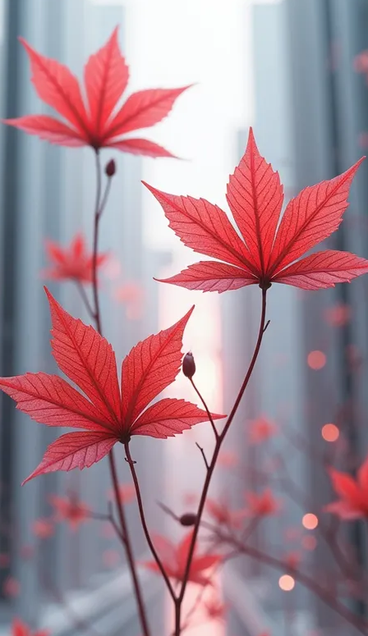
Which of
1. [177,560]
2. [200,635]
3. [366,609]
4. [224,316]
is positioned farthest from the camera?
[224,316]

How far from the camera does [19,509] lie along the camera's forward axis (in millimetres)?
1575

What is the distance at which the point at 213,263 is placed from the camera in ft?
0.89

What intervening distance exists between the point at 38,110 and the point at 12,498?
112 cm

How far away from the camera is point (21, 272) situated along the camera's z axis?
164cm

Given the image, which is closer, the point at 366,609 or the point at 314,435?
the point at 366,609

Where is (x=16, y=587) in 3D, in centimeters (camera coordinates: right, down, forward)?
(-44, 71, 155)

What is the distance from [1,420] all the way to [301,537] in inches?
46.8

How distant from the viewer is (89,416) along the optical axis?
27 cm

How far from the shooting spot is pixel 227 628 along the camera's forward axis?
119 inches

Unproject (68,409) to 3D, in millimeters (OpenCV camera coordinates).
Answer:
(-52, 41, 263)

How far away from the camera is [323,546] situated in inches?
67.9

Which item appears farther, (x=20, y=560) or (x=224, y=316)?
(x=224, y=316)

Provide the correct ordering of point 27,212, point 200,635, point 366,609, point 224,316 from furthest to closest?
1. point 224,316
2. point 200,635
3. point 27,212
4. point 366,609

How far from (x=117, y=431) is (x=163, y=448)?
12.0 feet

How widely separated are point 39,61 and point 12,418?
131 centimetres

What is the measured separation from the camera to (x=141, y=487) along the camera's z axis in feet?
9.60

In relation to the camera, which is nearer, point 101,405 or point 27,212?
point 101,405

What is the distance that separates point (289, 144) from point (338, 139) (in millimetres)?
468

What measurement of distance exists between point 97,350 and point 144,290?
2517mm

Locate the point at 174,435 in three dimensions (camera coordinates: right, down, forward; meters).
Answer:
(0.00, 0.05, 0.26)

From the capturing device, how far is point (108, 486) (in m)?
2.47

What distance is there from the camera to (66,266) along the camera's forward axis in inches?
24.3
